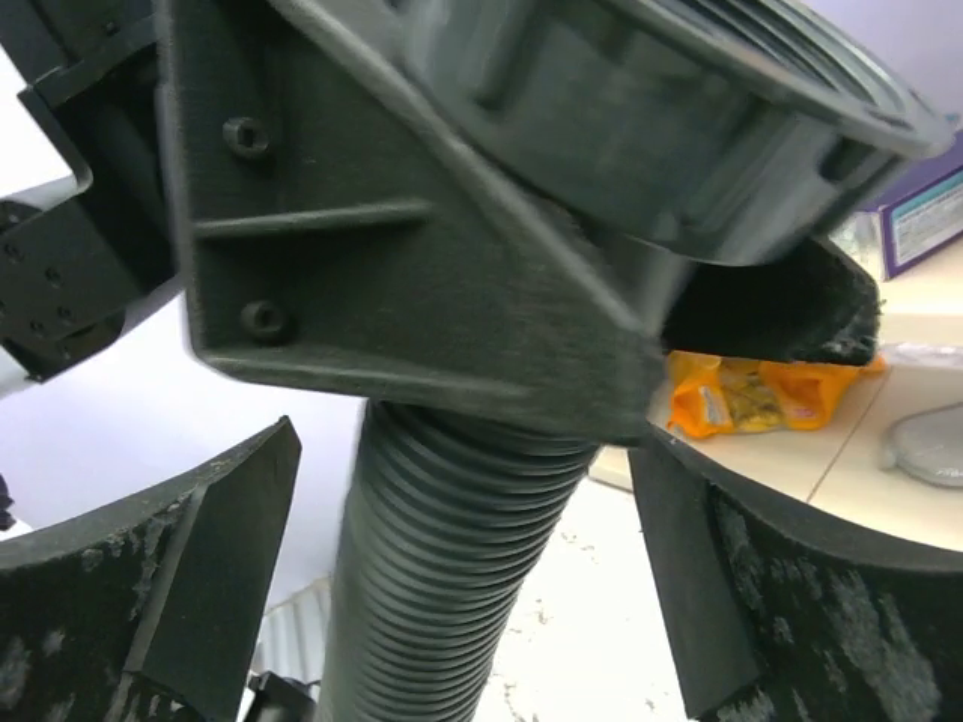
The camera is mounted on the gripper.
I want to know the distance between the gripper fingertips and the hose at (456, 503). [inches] 1.8 inches.
